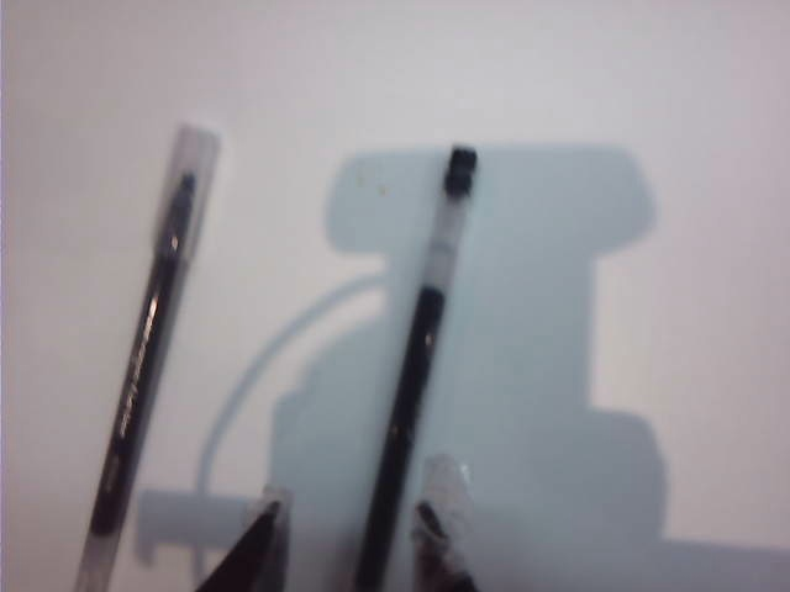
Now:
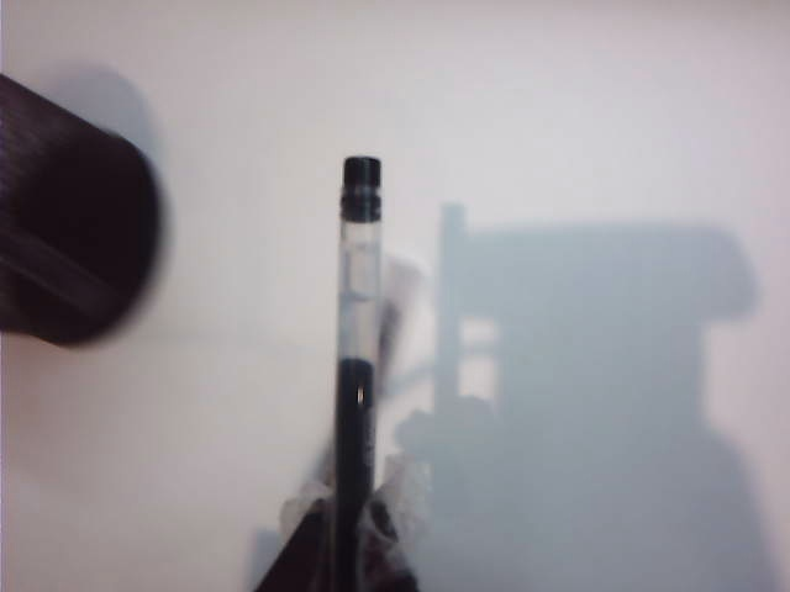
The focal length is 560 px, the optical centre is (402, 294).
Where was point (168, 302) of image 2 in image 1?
out of view
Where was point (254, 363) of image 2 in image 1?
[63, 268]
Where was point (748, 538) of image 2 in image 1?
[540, 349]
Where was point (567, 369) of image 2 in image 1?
[373, 224]
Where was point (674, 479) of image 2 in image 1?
[474, 308]
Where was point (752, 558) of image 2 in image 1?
[545, 366]
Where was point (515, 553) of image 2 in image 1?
[344, 403]
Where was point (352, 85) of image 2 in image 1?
out of view
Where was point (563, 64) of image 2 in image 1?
out of view
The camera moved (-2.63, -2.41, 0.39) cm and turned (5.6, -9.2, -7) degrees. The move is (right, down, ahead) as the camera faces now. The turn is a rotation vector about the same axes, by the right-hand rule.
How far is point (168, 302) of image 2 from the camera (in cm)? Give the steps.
Match in image 1: out of view, so can't triangulate
Depth ≈ 20.2 cm
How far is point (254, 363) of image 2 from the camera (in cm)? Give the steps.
Match in image 1: (63, 268)
Lens distortion: small
Corrected for the turn = (63, 268) rotated by (-5.6, 9.2, 7) degrees = (178, 290)
Disparity in x = 178 − 254 = -76 px
Pixels from centre = 178 − 402 = -224 px
Depth = (focal length × move right − pixels from centre × move ahead) ÷ disparity = (560 × (-2.63) − (-224) × 0.39) ÷ (-76) = (-1472.8 − (-87.36)) ÷ (-76) = -1385.44 ÷ (-76) = 18.2 cm
